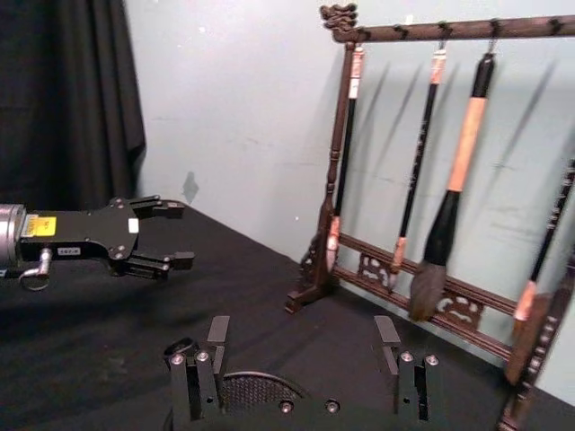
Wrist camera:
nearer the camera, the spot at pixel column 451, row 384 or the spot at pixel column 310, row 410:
the spot at pixel column 310, row 410
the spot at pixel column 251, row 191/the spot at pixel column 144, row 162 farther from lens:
the spot at pixel column 144, row 162
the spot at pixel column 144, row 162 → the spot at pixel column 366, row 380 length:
81.7 centimetres
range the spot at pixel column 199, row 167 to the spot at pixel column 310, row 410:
70.8 centimetres
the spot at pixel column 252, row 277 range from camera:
53.7 centimetres
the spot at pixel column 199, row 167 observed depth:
76.4 centimetres
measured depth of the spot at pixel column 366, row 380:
35.6 centimetres
